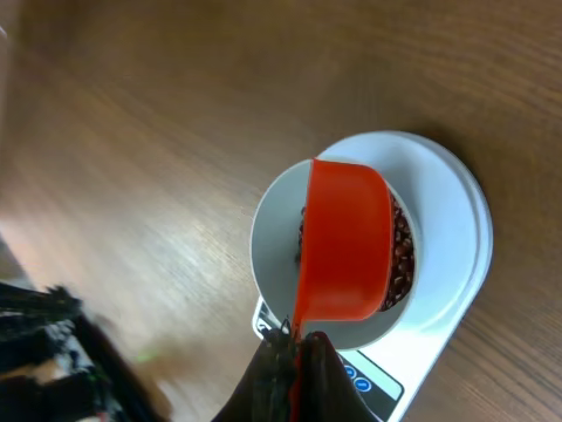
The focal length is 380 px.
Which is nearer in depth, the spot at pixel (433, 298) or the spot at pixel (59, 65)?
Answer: spot at pixel (433, 298)
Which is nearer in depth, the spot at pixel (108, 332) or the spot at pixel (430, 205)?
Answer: spot at pixel (430, 205)
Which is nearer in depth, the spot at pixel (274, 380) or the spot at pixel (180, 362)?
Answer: spot at pixel (274, 380)
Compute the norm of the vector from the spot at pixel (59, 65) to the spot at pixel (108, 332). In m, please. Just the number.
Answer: 0.440
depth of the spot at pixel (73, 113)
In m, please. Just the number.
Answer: 0.617
